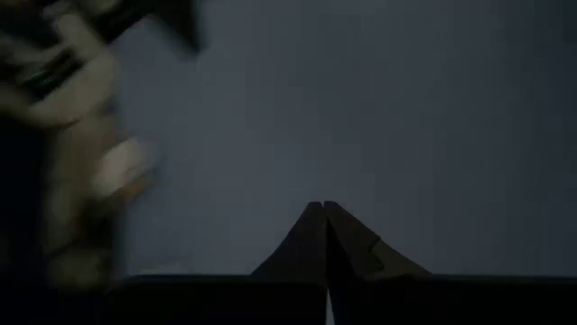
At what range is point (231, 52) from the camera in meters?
0.425

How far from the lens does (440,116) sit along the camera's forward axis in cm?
27.2

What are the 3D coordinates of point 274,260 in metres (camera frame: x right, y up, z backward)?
(-0.004, -0.021, -0.065)

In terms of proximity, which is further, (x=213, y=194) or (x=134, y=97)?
(x=134, y=97)

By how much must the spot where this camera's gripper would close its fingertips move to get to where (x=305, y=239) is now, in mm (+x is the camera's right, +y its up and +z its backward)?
(-7, -1, 34)

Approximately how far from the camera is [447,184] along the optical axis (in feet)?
0.831

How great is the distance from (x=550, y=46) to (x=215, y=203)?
364 millimetres

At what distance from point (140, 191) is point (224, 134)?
155 millimetres

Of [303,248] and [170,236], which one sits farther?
[170,236]

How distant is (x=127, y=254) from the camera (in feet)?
1.301

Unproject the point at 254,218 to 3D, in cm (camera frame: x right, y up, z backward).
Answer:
(-4.0, -6.0, -32.7)

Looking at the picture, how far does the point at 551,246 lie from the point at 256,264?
0.251 meters

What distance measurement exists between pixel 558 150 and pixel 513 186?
0.042m

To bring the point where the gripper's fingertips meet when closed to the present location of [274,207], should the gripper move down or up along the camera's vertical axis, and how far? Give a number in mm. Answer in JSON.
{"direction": "down", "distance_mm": 28}

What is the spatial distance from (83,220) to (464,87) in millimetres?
511

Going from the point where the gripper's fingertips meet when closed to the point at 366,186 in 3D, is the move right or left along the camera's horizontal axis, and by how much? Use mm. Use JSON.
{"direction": "right", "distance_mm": 63}

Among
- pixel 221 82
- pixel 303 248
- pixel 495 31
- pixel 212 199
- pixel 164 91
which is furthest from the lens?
pixel 164 91

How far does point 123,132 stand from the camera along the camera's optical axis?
484 millimetres

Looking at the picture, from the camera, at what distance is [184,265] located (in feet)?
1.148

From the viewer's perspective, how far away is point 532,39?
257 millimetres

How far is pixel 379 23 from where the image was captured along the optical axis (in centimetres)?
33.1

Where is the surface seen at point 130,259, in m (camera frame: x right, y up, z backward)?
(-0.217, -0.128, -0.392)

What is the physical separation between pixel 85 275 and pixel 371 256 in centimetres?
46.9

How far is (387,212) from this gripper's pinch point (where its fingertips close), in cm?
17.9

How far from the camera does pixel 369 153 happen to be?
292 millimetres

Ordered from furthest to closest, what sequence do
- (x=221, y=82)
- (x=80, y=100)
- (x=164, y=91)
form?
(x=80, y=100), (x=164, y=91), (x=221, y=82)
